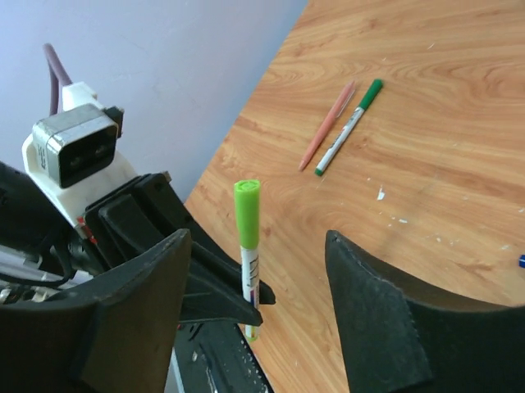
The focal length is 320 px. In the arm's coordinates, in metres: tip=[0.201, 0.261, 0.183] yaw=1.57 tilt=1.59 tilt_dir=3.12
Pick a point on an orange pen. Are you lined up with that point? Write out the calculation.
Orange pen: pixel (349, 90)
Spot straight below the gripper: (422, 328)
Offset right in the picture ≈ 0.012 m (measured parallel to the ground, though from here the point appears left of the landing spot)
Offset up in the picture ≈ 0.310 m
Picture right, in the arm's axes = (cos(yaw), sin(yaw)) = (cos(1.57), sin(1.57)) = (0.001, 1.000)
Picture up, in the arm's axes = (-sin(yaw), cos(yaw)) = (-1.000, 0.001)
Move = offset right × picture right + offset up × picture up = 0.012 × (0.001, 1.000) + 0.310 × (-1.000, 0.001) = (-0.310, 0.012) m
Target = tip + move = (0.201, 0.261) + (-0.310, 0.012) = (-0.109, 0.273) m
Length of the move = √((-0.310)² + 0.012²) = 0.310 m
Lined up (within 0.02 m)? 0.310 ≥ 0.02, so no
